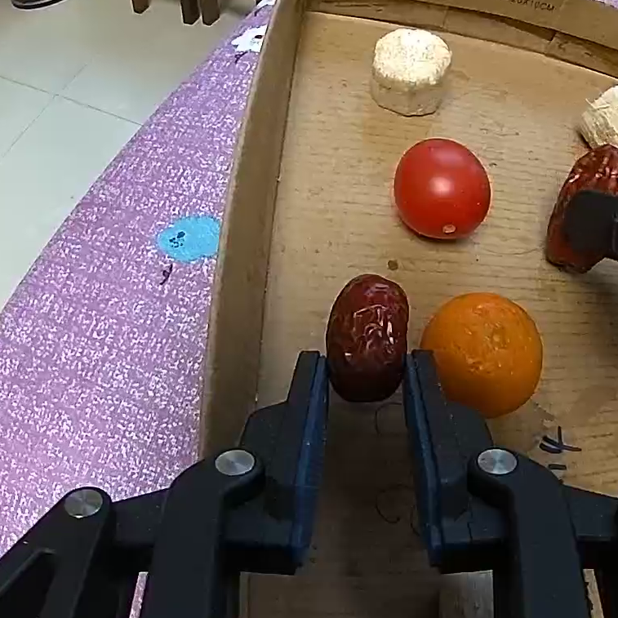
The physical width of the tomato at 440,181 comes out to 2.9 cm.
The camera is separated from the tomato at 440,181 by 14.4 cm.
